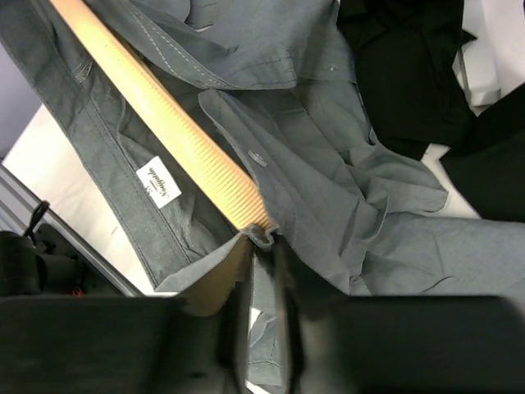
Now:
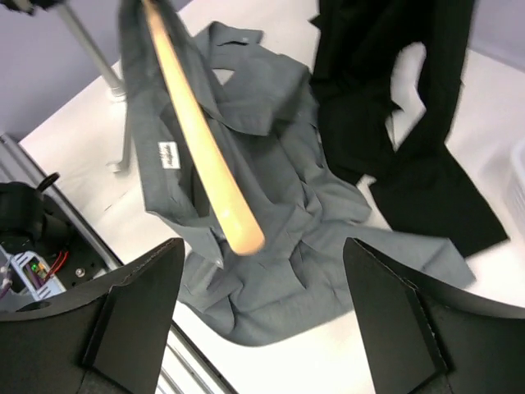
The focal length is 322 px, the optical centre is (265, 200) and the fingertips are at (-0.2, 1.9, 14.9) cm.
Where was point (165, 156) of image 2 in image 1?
[153, 187]
